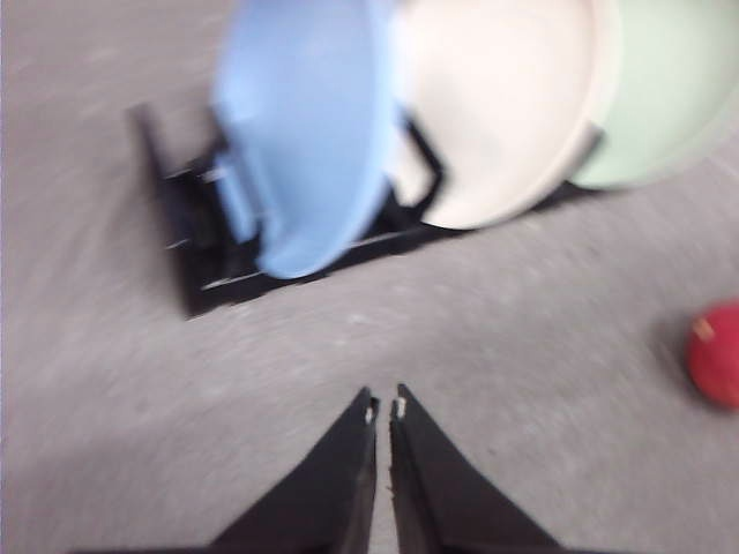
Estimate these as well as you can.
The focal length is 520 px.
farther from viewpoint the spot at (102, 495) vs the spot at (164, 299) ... the spot at (164, 299)
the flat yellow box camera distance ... not in frame
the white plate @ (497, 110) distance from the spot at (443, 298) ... 0.144m
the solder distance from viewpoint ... no solder in view
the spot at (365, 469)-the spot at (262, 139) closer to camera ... the spot at (365, 469)
